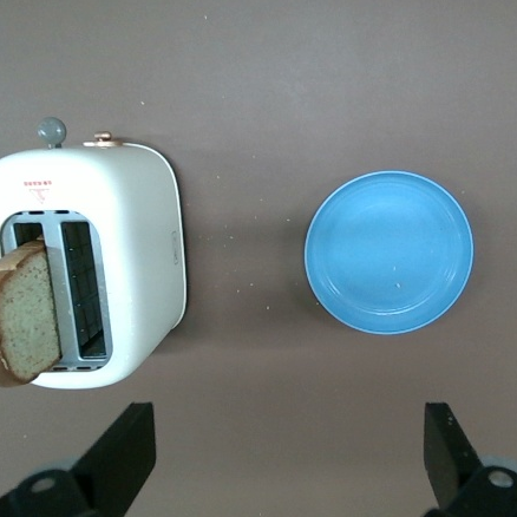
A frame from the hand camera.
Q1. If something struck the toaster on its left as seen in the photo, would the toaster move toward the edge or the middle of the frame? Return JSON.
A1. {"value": "the middle"}

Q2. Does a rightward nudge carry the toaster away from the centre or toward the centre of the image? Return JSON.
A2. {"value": "toward the centre"}

